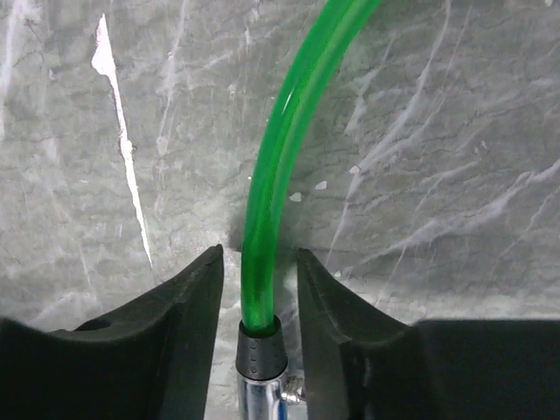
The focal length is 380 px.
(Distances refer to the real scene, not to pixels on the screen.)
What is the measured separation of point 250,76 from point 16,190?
0.410 feet

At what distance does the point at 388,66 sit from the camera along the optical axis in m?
0.12

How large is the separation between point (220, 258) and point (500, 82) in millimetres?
109

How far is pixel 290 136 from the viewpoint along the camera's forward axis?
123 mm

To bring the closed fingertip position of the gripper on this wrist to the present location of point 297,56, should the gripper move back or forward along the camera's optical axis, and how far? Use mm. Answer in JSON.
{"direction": "back", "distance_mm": 32}

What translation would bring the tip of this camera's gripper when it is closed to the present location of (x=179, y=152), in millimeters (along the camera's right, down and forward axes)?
(-31, -41, 1)

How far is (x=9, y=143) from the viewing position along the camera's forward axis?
0.17m

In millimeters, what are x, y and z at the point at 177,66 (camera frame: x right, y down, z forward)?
(-38, -53, 139)

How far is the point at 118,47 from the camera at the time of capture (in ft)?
0.46

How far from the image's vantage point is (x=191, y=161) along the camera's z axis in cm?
15.0

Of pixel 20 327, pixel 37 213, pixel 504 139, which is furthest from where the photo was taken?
pixel 37 213

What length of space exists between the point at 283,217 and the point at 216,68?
6.0 cm

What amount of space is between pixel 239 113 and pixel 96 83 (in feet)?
0.20

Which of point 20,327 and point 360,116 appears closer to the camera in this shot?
point 20,327

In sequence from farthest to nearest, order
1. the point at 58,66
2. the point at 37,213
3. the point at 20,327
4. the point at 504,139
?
the point at 37,213, the point at 58,66, the point at 504,139, the point at 20,327

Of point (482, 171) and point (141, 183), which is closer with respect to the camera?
point (482, 171)

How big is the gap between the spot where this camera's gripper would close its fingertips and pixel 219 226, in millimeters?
22

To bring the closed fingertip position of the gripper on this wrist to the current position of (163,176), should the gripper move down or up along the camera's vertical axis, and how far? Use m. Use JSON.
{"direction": "up", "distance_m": 0.032}

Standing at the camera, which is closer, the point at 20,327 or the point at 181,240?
the point at 20,327

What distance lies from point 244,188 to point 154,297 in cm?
6.7

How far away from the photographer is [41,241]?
0.18 m

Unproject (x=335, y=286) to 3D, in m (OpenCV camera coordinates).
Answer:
(0.015, 0.020, 0.100)

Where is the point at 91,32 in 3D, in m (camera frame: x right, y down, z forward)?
(-0.072, -0.067, 0.141)

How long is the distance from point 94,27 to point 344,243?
0.13 metres

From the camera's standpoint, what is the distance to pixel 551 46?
113 millimetres

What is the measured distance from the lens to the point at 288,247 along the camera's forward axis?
153 millimetres

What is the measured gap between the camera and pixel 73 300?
0.618ft
